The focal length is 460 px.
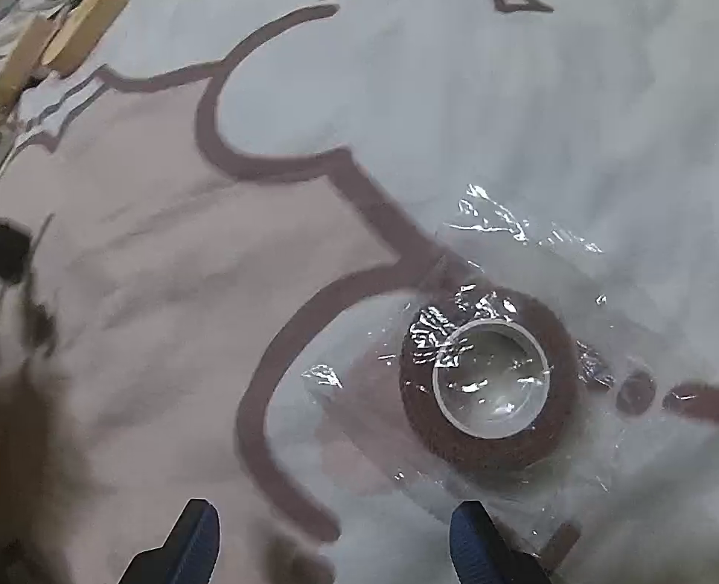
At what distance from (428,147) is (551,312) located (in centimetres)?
7.0

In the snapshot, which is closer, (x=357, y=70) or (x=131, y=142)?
(x=357, y=70)

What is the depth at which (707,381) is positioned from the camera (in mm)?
107

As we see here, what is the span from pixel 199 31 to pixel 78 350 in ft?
0.600

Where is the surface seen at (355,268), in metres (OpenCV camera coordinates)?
(-0.001, -0.007, 0.149)

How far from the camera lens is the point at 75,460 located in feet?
0.551

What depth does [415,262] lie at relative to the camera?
144 mm

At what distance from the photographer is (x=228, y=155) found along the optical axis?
180 mm

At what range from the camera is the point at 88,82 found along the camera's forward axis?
25.3cm

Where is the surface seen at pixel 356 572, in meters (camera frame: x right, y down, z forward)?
(0.000, 0.084, 0.121)

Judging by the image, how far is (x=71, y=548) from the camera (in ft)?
0.515

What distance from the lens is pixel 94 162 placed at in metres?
0.218

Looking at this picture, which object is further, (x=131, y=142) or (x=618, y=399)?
(x=131, y=142)

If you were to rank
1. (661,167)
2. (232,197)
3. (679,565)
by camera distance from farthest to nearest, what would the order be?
(232,197)
(661,167)
(679,565)

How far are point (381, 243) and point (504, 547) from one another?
0.321 ft

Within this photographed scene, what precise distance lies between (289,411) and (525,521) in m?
0.081

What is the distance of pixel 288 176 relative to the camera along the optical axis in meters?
0.168
